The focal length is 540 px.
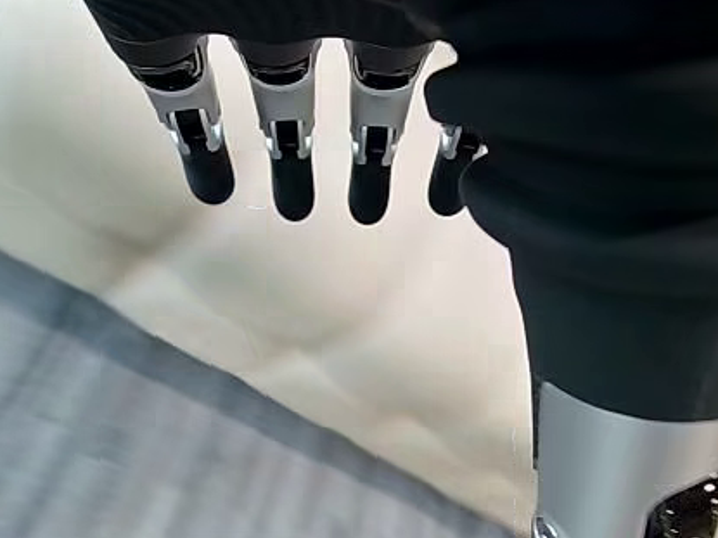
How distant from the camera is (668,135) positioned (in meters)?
0.047

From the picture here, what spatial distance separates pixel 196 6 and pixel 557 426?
79 millimetres

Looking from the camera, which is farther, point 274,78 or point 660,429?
point 274,78

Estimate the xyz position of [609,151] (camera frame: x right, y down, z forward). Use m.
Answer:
(0.022, -0.010, 0.049)

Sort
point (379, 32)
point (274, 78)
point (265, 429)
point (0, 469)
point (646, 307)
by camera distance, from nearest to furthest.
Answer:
1. point (646, 307)
2. point (379, 32)
3. point (274, 78)
4. point (0, 469)
5. point (265, 429)

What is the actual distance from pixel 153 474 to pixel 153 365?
137 mm

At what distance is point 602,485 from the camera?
0.065 m

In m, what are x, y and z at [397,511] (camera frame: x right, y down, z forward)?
(0.064, 0.412, 0.884)

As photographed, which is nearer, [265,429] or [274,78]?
[274,78]

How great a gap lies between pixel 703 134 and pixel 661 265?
0.45 inches

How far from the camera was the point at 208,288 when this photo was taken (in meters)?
0.491

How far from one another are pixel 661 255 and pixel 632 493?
3.1 cm

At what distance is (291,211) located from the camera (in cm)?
19.9

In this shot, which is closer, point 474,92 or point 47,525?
point 474,92

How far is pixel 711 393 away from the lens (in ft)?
0.182

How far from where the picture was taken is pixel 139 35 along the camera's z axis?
0.094 m

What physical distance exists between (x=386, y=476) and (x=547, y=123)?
91.9 cm

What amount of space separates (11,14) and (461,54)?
37.5 cm

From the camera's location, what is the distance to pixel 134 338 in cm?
67.4

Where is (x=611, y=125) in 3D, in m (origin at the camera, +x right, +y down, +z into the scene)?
(0.021, -0.012, 0.048)

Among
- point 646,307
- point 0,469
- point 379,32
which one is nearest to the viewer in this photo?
point 646,307

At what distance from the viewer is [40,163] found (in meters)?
0.395

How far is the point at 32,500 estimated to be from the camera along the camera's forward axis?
0.539 metres
